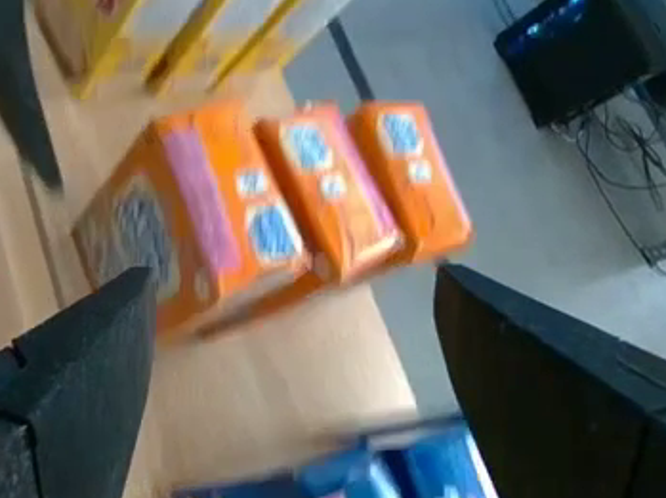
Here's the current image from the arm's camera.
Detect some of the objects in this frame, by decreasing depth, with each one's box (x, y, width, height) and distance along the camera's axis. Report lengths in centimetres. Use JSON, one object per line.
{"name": "orange box", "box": [347, 101, 126, 164], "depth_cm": 28.4}
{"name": "orange box", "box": [254, 103, 149, 212], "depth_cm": 24.7}
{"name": "orange box", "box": [73, 101, 236, 239], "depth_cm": 21.8}

